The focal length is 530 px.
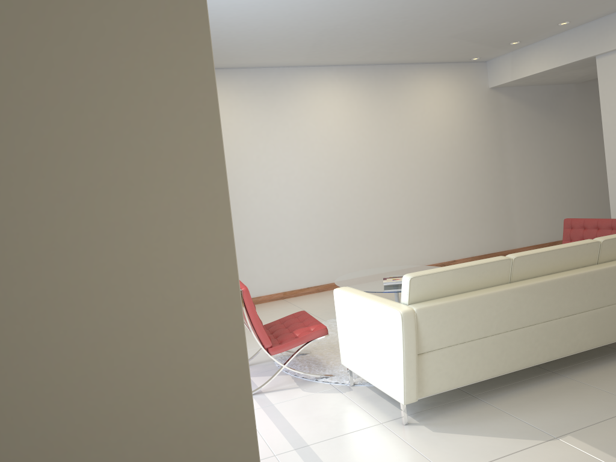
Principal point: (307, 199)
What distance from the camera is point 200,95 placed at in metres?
1.16

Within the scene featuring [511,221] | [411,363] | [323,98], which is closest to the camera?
[411,363]

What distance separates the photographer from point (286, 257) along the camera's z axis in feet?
24.1

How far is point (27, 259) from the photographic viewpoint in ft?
3.38

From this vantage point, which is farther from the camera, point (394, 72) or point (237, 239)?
point (394, 72)

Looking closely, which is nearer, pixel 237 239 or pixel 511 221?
pixel 237 239

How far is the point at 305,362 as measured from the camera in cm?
459

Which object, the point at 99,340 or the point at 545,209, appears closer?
the point at 99,340

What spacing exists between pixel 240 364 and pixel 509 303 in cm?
264

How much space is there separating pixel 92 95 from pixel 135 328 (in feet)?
1.59

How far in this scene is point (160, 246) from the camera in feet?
3.68

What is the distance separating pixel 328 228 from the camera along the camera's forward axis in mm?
7592

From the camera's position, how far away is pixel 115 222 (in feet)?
3.58

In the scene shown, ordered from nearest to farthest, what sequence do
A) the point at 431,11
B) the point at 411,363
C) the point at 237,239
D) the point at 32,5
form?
the point at 32,5, the point at 411,363, the point at 431,11, the point at 237,239

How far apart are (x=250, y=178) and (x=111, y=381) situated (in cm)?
616

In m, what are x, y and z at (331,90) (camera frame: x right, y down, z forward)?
(0.33, -1.56, 7.64)

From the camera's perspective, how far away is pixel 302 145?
7.47m

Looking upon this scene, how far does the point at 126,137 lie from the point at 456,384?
2.90 m

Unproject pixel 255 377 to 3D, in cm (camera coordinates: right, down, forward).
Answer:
(-43, 146, 438)

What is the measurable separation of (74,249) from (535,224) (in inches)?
354

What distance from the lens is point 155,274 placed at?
1.12 metres

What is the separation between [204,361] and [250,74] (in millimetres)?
6419

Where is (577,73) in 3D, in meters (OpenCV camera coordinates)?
(4.11, -1.93, 8.11)
